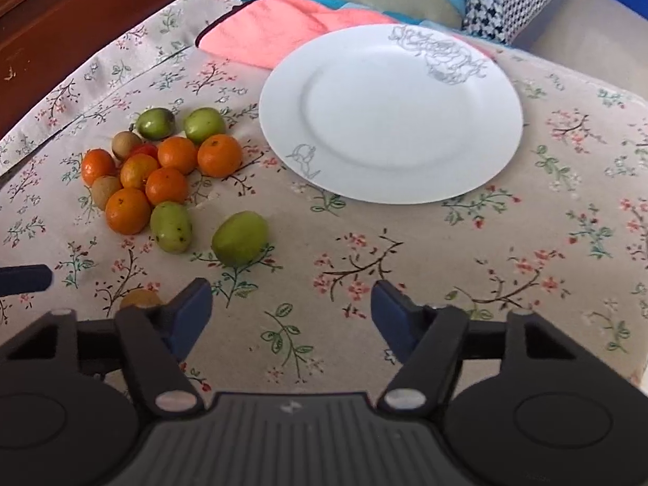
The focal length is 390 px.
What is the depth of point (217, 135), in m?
0.278
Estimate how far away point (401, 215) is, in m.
0.237
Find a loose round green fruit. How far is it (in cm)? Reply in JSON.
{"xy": [240, 238], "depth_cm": 22.1}
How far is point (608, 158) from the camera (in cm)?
23.4
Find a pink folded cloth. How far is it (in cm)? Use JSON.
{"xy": [258, 36], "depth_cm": 37.3}
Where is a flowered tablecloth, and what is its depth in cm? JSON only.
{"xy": [556, 209], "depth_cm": 21.9}
